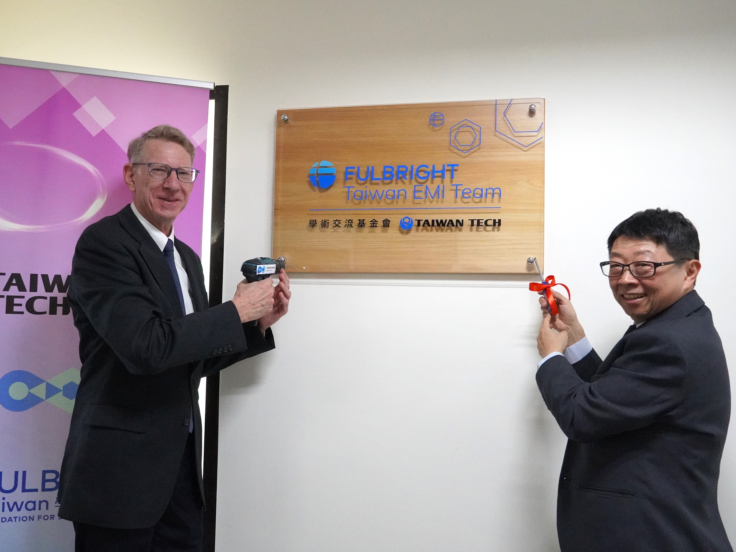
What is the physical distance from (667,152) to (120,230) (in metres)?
1.90

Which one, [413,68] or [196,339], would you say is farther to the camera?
[413,68]

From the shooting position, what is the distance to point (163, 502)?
1452 millimetres

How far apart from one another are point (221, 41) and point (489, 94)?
111cm

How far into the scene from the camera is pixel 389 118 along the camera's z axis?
200 cm

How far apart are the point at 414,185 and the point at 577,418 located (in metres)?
1.02

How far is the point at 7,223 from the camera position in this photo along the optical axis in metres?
1.86

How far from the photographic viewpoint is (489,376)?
1.94 meters

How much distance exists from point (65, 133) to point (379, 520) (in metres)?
1.89

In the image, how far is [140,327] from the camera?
1.34 m

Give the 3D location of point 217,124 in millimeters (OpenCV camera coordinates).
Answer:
(-611, -613, 2062)

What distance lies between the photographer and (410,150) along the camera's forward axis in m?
1.99

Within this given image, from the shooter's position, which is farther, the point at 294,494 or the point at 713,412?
the point at 294,494

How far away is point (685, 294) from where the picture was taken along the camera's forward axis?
4.82ft

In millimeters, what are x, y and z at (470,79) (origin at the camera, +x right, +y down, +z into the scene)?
(394, -759, 1998)

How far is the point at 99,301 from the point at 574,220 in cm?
162

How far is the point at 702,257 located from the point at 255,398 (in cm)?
175

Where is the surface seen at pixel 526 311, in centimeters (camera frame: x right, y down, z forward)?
(59, 13, 193)

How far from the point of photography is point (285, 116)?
6.69 feet

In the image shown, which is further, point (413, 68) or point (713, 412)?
point (413, 68)

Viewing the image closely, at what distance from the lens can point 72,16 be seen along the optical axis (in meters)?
2.14
